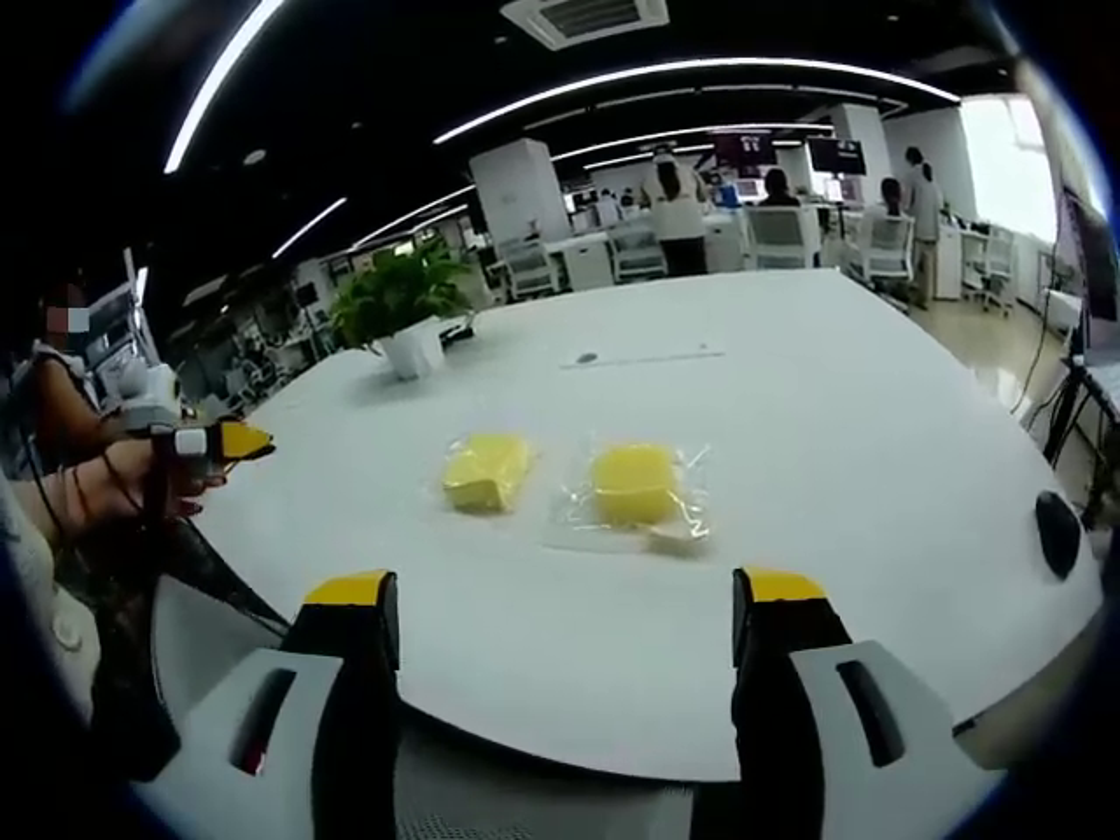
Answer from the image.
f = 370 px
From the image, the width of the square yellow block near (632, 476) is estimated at 0.074 meters.
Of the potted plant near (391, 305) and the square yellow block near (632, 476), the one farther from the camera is the potted plant.
